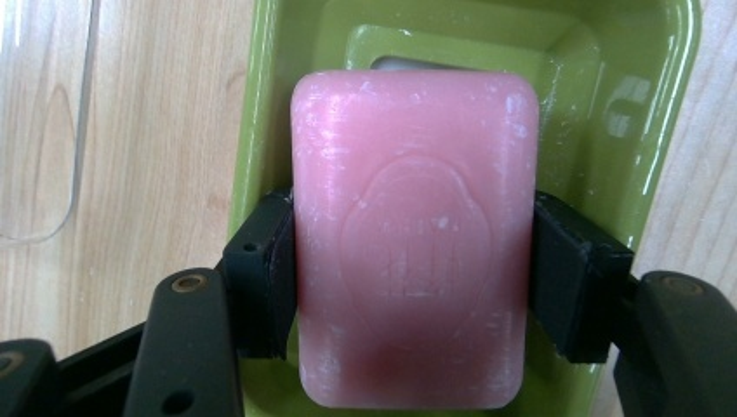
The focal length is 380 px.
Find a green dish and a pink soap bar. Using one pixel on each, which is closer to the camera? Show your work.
Green dish: pixel (602, 52), depth ≈ 9.7 cm
Pink soap bar: pixel (416, 139), depth ≈ 7.2 cm
Comparison: 7.2 < 9.7
Answer: pink soap bar
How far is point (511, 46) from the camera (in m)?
0.111
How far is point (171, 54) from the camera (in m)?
0.123
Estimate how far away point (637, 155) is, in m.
0.081
